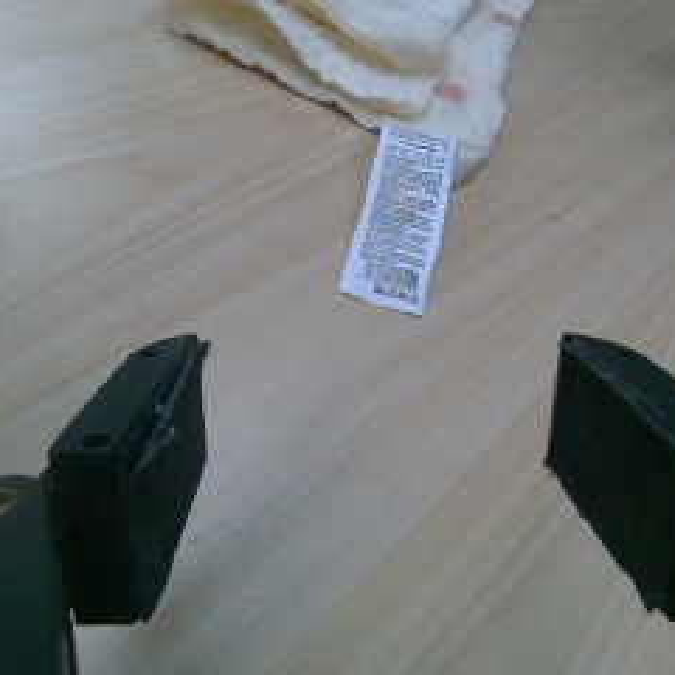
Question: Please state where the printed care label is relative to the camera as three numbers (x, y, z) in cm, using axes x right, y down, z forward.
Answer: (2.8, -4.1, 21.4)

